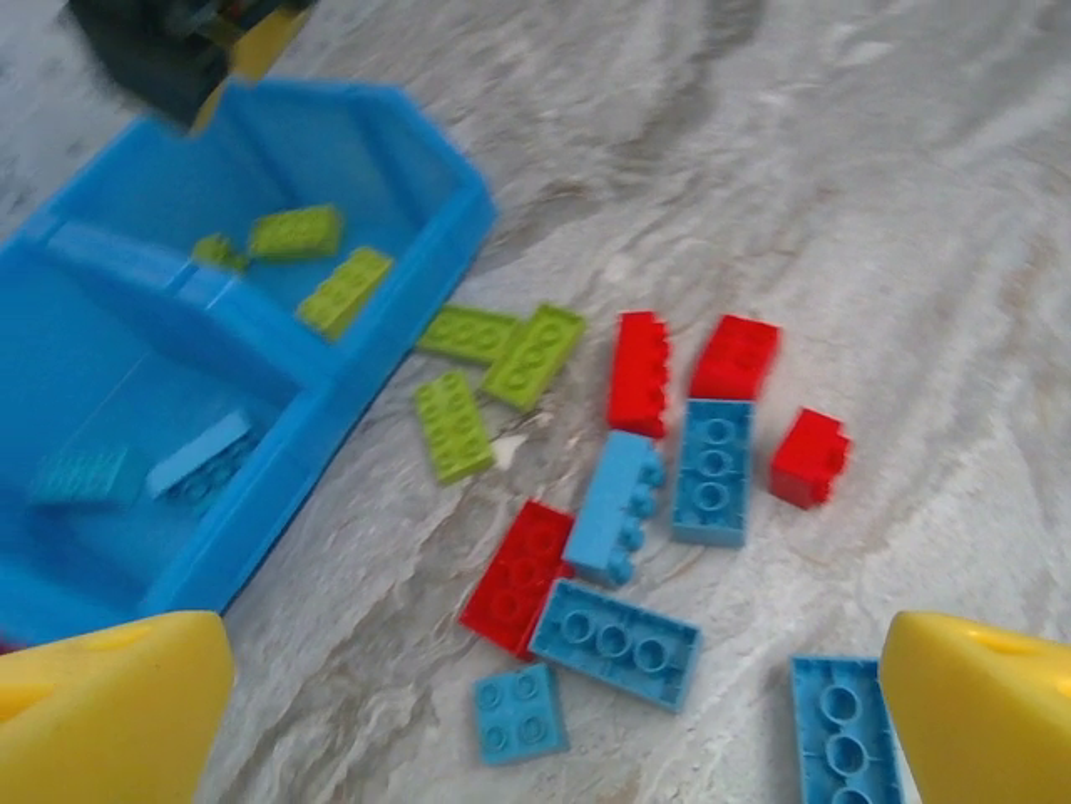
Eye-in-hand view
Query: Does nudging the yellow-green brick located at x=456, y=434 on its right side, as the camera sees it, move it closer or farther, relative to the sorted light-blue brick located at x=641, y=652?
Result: farther
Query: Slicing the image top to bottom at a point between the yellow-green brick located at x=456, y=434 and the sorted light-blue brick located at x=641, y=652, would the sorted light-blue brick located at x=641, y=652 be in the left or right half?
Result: right
